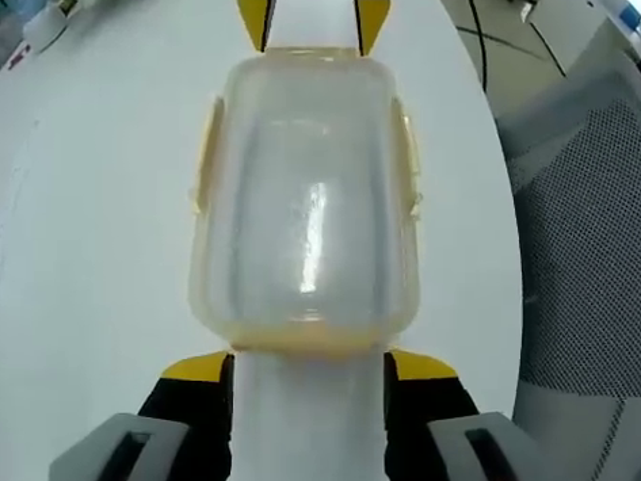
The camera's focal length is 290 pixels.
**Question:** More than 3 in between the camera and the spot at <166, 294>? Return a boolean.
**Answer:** true

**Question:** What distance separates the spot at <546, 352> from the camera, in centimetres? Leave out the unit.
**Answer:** 18.6

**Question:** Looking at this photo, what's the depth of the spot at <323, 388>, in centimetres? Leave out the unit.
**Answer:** 17.9

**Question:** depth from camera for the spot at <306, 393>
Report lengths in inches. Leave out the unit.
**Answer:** 7.0

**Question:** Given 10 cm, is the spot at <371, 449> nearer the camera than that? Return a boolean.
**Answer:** false

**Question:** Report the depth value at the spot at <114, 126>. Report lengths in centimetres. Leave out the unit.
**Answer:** 23.6

